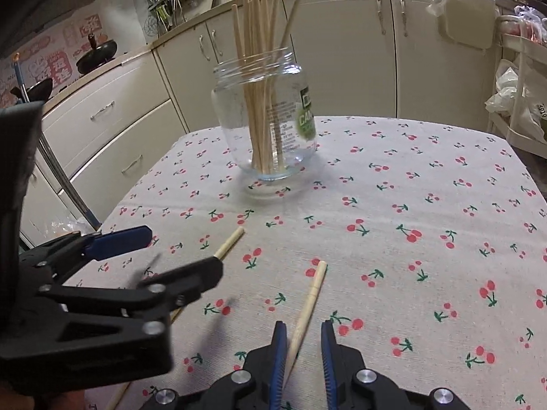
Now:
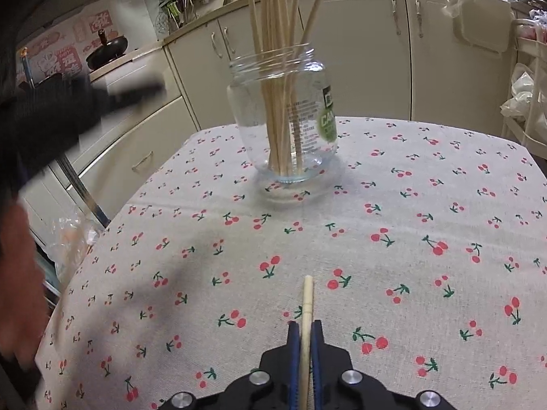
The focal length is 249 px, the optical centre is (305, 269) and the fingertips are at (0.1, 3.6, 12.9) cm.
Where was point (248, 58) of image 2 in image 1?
[231, 63]
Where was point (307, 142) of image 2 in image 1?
[286, 140]
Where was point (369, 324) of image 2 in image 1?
[345, 308]
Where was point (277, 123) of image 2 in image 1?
[258, 124]
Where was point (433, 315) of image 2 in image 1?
[407, 298]
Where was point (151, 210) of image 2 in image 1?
[141, 210]
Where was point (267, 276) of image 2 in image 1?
[250, 267]
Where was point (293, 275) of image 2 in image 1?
[274, 266]
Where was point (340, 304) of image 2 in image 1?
[318, 291]
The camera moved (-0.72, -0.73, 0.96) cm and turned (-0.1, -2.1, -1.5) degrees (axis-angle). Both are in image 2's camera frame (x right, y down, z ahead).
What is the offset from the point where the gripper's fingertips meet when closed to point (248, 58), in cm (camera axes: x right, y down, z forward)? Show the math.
Match in image 1: (231, 63)
Lens distortion: too large to triangulate
Estimated depth ≈ 12.9 cm
Right of the camera ≈ -4.2 cm
Down from the camera ≈ -15.4 cm
From the fingertips = (right, down, depth) - fingertips = (-4.2, -15.4, 12.9) - (0.1, 3.6, 12.9) = (-4.3, -19.0, 0.0) cm
Is that point where the fingertips would close? no
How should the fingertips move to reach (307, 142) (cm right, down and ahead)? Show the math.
Match in image 1: (286, 140)
Lens distortion: too large to triangulate
Estimated depth ≈ 17.5 cm
Right of the camera ≈ 0.1 cm
Down from the camera ≈ -9.9 cm
From the fingertips = (right, down, depth) - fingertips = (0.1, -9.9, 17.5) - (0.1, 3.6, 12.9) = (0.0, -13.5, 4.6) cm
Is that point where the fingertips would close? no
